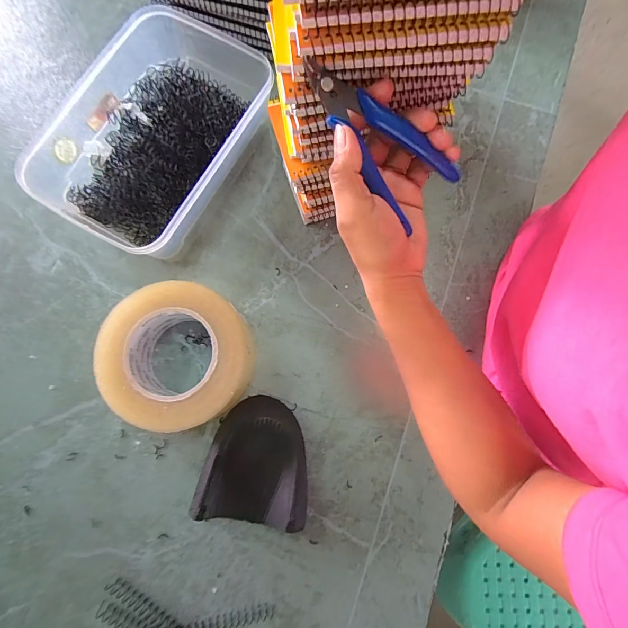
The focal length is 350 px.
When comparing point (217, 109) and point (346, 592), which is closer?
point (346, 592)

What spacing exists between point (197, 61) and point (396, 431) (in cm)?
44.7

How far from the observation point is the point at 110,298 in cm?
36.4

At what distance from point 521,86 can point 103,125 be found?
1.559 ft

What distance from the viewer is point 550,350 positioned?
0.636ft

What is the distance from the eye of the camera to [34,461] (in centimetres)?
34.0

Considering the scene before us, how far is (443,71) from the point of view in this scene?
0.23 metres

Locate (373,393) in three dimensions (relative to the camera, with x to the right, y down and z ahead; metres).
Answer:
(0.060, 0.079, 0.348)

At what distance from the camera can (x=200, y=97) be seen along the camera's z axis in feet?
1.26

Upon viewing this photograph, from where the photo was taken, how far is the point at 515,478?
253 mm

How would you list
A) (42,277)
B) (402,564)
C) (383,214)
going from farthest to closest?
(42,277) > (402,564) > (383,214)

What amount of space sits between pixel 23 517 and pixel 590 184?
20.98 inches

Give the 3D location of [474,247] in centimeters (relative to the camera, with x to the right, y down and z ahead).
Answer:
(17.5, -7.3, 38.0)

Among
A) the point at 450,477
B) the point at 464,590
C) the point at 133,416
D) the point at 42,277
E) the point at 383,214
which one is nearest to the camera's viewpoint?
the point at 383,214

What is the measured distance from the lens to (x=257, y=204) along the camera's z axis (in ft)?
1.26

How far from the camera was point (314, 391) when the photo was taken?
1.149 feet

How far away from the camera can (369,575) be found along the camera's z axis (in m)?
0.33

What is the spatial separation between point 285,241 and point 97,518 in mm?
326

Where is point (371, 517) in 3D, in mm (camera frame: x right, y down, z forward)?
(55, 193, 331)

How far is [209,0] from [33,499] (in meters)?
0.54

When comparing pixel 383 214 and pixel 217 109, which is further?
pixel 217 109

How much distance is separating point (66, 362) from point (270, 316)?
0.21m
